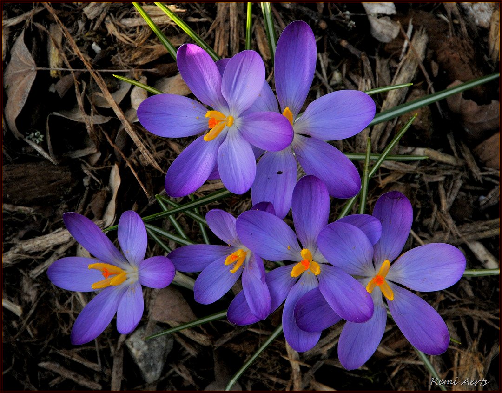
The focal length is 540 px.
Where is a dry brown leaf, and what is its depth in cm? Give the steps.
Location: (17, 81)
Endpoints: (14, 135), (23, 30)
Size in the image = √((23 − 14)² + (135 − 30)²) = 105 px
Actual size ≈ 4.4 cm
Distance from the camera = focal length × actual size ÷ size in the image = 540 × 4.4 ÷ 105 = 22.6 cm
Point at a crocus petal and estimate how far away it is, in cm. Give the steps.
Location: (295, 66)
Endpoints: (293, 118), (299, 20)
Size in the image = √((299 − 293)² + (118 − 20)²) = 98 px
Actual size ≈ 3.1 cm
Distance from the camera = focal length × actual size ÷ size in the image = 540 × 3.1 ÷ 98 = 17.1 cm
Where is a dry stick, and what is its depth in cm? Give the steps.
Location: (107, 96)
Endpoints: (46, 2), (150, 198)
Size in the image = √((150 − 46)² + (198 − 2)²) = 222 px
Actual size ≈ 9.0 cm
Distance from the camera = focal length × actual size ÷ size in the image = 540 × 9.0 ÷ 222 = 21.9 cm
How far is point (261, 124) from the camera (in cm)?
16.6
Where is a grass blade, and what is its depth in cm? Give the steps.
Location: (429, 99)
Endpoints: (368, 125), (499, 74)
Size in the image = √((499 − 368)² + (125 − 74)²) = 141 px
Actual size ≈ 5.5 cm
Distance from the camera = focal length × actual size ÷ size in the image = 540 × 5.5 ÷ 141 = 21.1 cm
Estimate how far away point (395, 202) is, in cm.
17.0
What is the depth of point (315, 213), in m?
0.170
